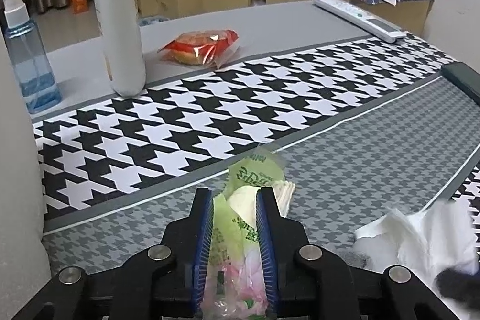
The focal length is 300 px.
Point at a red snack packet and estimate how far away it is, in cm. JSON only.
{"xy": [201, 47], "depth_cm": 30.3}
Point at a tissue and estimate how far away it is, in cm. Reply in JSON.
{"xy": [422, 231], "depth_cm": 12.2}
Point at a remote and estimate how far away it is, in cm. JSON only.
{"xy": [360, 18], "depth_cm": 42.3}
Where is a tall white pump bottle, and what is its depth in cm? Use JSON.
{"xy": [115, 1], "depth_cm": 20.9}
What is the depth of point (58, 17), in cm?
263.0
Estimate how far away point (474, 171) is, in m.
0.20
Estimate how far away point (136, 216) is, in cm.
17.0
